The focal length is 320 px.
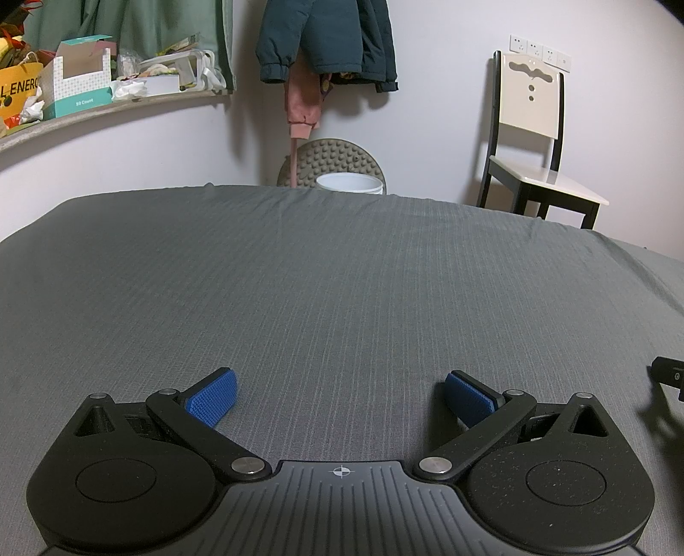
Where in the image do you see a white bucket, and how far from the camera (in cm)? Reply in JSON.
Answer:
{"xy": [349, 183], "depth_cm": 112.6}

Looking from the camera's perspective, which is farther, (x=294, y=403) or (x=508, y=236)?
(x=508, y=236)

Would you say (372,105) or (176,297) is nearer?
(176,297)

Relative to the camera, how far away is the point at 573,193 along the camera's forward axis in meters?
0.862

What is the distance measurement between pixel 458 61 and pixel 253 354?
1.465 meters

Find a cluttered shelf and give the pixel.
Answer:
[86, 86]

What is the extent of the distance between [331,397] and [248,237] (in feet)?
0.560

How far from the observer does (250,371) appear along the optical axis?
0.149m

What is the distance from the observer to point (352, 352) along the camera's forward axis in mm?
163

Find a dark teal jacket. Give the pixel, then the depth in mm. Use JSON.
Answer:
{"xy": [324, 38], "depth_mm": 727}

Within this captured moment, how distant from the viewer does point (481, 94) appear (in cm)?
110.8

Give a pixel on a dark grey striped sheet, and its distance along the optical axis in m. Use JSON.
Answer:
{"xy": [342, 278], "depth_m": 0.218}

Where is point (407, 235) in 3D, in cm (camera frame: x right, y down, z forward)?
(5.6, -5.7, 27.9)

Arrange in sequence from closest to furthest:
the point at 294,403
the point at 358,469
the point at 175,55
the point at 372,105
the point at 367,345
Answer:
the point at 358,469 < the point at 294,403 < the point at 367,345 < the point at 175,55 < the point at 372,105

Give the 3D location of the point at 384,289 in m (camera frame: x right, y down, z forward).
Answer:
(0.026, -0.006, 0.209)

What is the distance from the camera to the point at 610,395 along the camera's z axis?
13.5cm

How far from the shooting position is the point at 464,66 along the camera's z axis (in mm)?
1041

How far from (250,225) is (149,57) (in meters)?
1.024

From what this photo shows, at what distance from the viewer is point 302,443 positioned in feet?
0.397

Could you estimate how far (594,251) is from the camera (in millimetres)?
292

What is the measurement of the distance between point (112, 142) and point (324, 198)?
53.6cm
